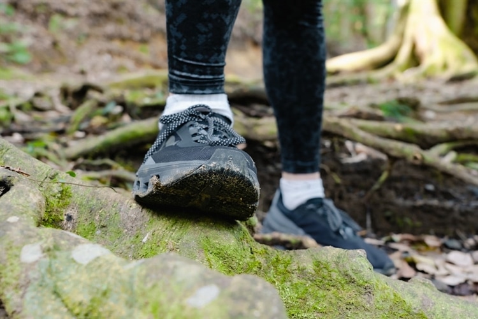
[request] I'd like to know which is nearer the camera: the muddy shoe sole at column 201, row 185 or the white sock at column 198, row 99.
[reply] the muddy shoe sole
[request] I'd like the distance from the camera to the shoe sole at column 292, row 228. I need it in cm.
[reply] 96.0cm
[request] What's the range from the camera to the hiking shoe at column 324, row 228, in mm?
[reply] 930mm
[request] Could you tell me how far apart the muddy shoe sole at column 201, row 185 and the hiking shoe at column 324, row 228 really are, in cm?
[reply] 34.1cm
